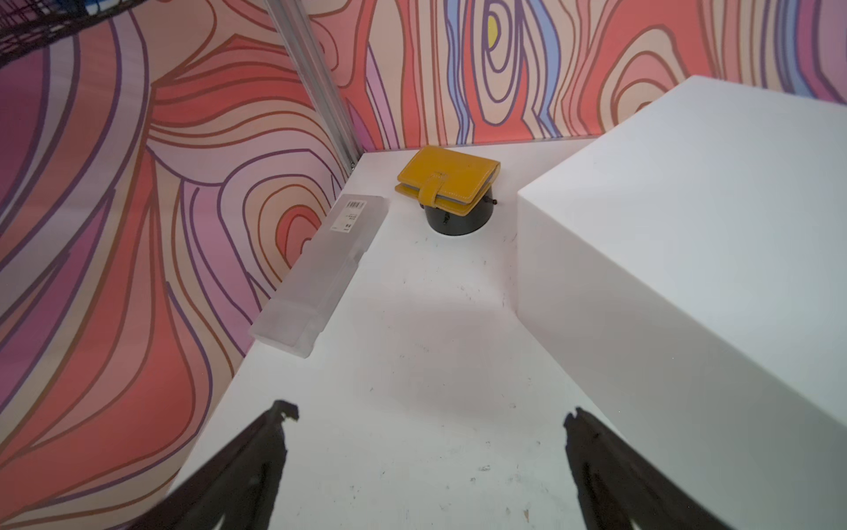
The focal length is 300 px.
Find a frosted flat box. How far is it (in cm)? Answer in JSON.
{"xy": [321, 270], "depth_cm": 35.1}
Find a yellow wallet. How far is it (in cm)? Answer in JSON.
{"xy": [447, 181], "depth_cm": 33.3}
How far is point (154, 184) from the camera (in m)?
0.284
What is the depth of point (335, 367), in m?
0.297
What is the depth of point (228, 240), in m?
0.358
